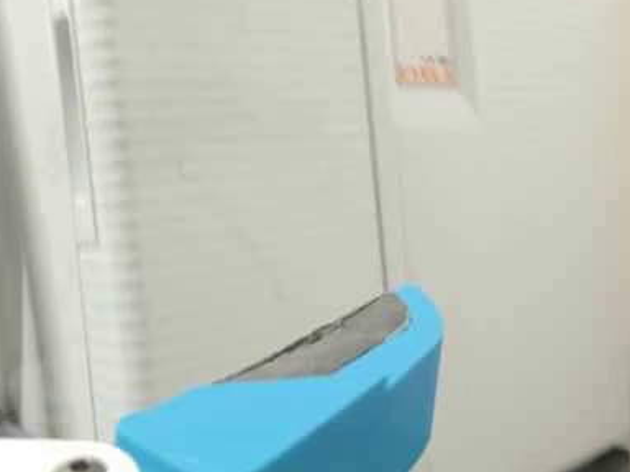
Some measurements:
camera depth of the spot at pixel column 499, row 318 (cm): 35.0
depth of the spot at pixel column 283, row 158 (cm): 27.9
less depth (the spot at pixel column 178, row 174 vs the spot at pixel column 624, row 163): spot at pixel column 178, row 174
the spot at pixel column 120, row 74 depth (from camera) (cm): 24.4
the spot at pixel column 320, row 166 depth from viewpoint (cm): 28.9
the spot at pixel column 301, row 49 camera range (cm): 28.2
